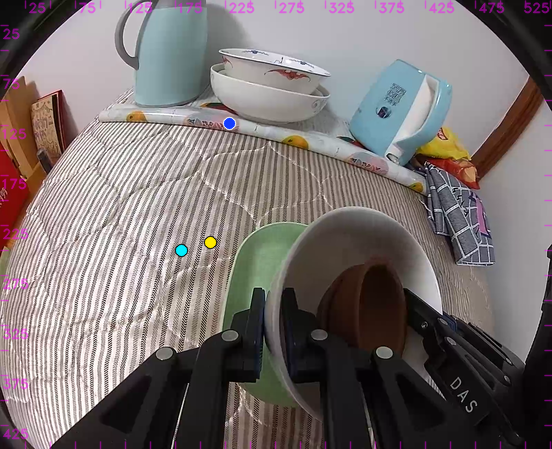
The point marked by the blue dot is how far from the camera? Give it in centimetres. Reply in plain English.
Seen from the camera, the point marked by the blue dot lies at a depth of 25.2cm.
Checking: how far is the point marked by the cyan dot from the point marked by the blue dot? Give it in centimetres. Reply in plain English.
The point marked by the cyan dot and the point marked by the blue dot sit about 18.4cm from each other.
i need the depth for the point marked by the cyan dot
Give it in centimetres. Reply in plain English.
From the viewpoint of this photo, the point marked by the cyan dot is 17.8cm away.
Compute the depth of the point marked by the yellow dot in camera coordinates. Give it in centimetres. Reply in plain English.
From the lens, the point marked by the yellow dot is about 18.9cm away.
